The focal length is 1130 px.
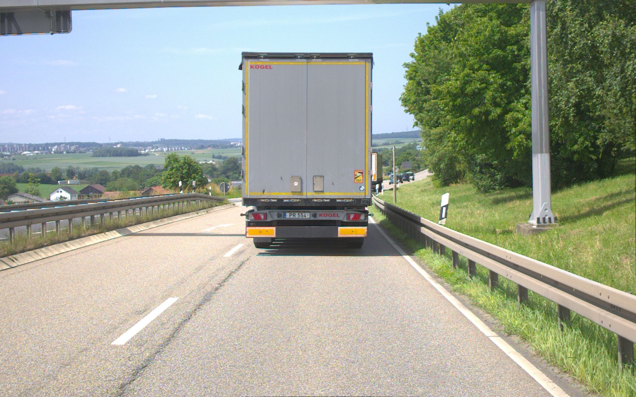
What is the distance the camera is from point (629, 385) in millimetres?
7499

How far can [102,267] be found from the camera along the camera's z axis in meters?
19.8

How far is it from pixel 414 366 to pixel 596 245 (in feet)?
43.9

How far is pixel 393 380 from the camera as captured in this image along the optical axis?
8.66 m

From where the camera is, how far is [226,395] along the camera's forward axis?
8.12 metres

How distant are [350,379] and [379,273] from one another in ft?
32.0

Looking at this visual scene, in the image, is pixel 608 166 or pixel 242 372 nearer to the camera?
pixel 242 372

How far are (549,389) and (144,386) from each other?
9.93 ft

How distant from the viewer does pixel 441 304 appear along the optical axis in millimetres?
14029

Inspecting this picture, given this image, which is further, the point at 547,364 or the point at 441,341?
the point at 441,341

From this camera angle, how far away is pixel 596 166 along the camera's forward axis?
44.5 m

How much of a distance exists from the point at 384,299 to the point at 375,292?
2.82ft

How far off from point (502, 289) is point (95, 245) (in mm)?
14051

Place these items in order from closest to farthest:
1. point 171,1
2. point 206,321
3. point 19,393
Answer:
point 19,393
point 206,321
point 171,1

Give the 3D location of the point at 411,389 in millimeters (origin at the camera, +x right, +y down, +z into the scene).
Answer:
(707, 1425, 8343)

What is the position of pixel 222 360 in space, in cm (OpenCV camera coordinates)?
(-80, 141, 975)

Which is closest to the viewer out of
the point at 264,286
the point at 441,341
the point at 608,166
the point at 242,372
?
the point at 242,372

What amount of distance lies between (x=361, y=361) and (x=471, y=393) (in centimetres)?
157

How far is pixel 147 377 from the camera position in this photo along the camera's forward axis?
28.7ft

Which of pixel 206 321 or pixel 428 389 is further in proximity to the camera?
pixel 206 321

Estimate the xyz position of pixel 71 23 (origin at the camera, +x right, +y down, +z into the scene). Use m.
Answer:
(-6.46, -4.48, 29.99)

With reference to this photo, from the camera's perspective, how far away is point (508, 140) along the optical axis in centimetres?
4555

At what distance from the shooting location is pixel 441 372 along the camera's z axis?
30.0ft
